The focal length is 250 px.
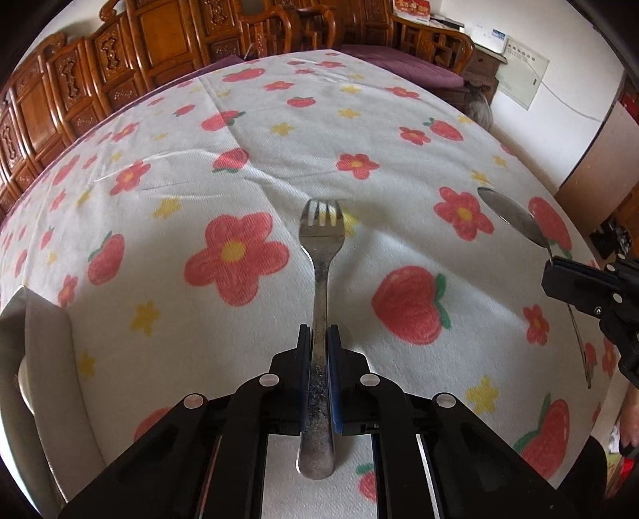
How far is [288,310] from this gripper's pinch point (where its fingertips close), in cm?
2.2

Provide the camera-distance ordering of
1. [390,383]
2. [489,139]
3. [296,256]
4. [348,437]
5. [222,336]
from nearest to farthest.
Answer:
[390,383], [348,437], [222,336], [296,256], [489,139]

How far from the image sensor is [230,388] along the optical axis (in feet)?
0.38

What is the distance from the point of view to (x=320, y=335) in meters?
0.12

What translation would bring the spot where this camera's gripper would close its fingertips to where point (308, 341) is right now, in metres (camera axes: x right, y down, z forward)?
(-0.005, -0.004, -0.024)

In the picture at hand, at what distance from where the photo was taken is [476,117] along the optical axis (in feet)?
3.46

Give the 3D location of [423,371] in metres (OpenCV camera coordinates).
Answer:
(0.058, 0.056, 0.120)

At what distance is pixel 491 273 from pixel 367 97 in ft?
0.87

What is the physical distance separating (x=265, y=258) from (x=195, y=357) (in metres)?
0.07

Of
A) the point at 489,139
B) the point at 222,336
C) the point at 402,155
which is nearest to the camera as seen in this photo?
the point at 222,336

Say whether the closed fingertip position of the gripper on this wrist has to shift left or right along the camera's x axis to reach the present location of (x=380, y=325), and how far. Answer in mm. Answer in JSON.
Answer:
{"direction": "right", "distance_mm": 34}

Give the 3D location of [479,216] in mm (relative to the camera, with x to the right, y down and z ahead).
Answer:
(135, -46, 172)

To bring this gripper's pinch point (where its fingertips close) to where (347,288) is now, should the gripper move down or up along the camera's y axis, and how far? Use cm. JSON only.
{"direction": "up", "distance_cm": 2.5}

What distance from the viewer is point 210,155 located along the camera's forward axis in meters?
0.20

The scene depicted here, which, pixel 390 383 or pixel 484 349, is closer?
pixel 390 383

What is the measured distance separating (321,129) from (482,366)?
24.5cm

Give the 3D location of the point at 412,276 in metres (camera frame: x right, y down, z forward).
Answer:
(0.058, 0.003, 0.146)

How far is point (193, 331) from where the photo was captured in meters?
0.13

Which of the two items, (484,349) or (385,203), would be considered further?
(385,203)

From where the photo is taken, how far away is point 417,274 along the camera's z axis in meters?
0.15

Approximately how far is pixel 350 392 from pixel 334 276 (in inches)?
3.12

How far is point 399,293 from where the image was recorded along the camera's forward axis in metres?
0.14

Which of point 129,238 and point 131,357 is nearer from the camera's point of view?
point 131,357

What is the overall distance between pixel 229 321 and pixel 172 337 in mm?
40

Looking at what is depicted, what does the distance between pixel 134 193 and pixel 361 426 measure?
257 millimetres

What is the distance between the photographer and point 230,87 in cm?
28.6

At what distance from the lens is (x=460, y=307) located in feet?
0.45
